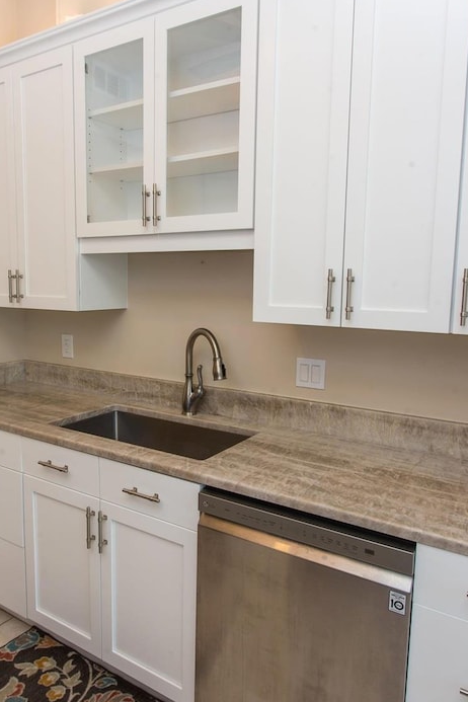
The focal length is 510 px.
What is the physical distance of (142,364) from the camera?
7.80 ft

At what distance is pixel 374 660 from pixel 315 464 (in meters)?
0.52

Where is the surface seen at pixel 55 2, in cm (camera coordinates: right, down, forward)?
(-89, -174, 244)

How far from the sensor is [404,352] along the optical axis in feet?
5.75

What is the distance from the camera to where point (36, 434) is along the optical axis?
184 centimetres

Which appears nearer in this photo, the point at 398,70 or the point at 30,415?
the point at 398,70

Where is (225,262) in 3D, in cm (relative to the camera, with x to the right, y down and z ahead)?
(-4, -36, 208)

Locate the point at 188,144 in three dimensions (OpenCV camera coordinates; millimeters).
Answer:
(-175, -792, 1919)

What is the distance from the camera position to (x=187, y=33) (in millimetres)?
1771

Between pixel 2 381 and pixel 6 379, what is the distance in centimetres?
3

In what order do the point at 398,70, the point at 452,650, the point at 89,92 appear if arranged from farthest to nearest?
the point at 89,92 > the point at 398,70 > the point at 452,650

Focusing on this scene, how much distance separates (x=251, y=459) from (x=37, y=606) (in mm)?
1126

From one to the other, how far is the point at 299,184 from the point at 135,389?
1274 millimetres

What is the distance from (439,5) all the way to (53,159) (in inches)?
59.4

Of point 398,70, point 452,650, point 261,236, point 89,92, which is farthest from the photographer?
point 89,92

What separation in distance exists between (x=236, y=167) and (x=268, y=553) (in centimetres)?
129

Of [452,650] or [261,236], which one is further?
[261,236]

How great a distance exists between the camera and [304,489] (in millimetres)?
1356

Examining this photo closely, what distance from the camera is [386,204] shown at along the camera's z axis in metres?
1.45

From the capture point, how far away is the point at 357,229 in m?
1.49

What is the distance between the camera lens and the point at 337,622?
1.25m

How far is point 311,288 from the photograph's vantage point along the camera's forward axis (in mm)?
1577

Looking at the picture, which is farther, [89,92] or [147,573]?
[89,92]
